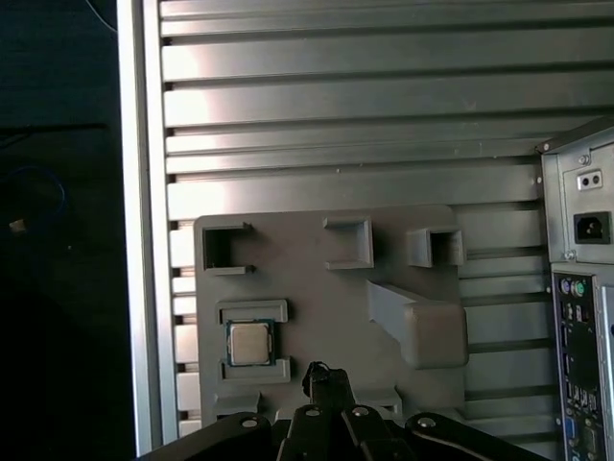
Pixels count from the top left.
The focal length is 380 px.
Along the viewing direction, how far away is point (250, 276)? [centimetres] 31.4 centimetres
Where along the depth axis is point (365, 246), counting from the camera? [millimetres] 285 millimetres
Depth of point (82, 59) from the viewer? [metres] 1.197 metres
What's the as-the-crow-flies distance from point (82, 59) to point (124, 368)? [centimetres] 98.4 centimetres
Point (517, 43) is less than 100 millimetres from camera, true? no
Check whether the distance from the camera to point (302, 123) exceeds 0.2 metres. yes
